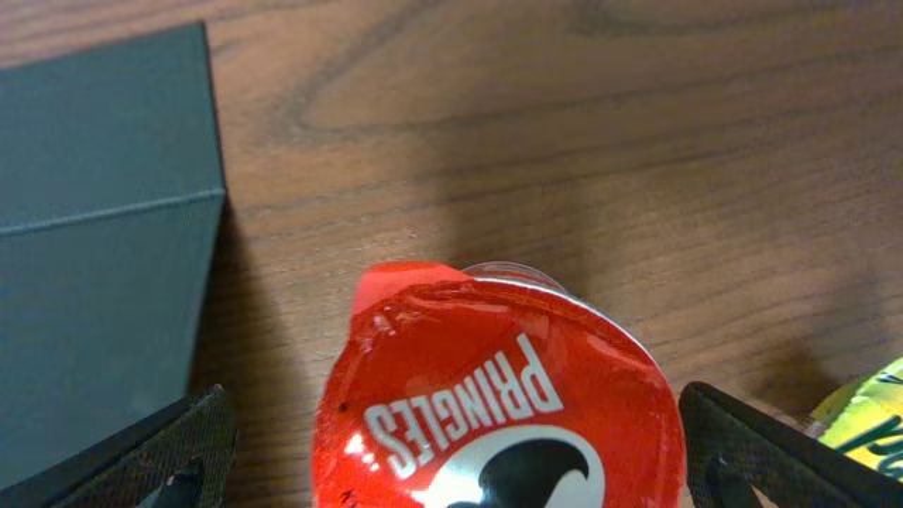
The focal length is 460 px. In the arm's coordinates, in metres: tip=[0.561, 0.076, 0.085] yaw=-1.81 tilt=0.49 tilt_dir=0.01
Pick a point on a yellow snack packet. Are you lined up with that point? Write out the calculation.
Yellow snack packet: at (861, 414)
Spot straight below the gripper: (446, 419)
Gap right in the picture ≈ 0.117 m
Gap up in the picture ≈ -0.012 m
Picture right, in the arm's axes = (cos(yaw), sin(yaw)) = (cos(-1.81), sin(-1.81)) = (-0.237, -0.972)
Picture up, in the arm's axes = (-sin(yaw), cos(yaw)) = (0.972, -0.237)
Move = gap right × picture right + gap up × picture up = 0.117 × (-0.237, -0.972) + (-0.012) × (0.972, -0.237) = (-0.039, -0.111) m
New position = tip + move = (0.561, 0.076) + (-0.039, -0.111) = (0.522, -0.035) m
Length of the move = √((-0.039)² + (-0.111)²) = 0.118 m
Lined up (within 0.02 m)? 0.118 ≥ 0.02, so no
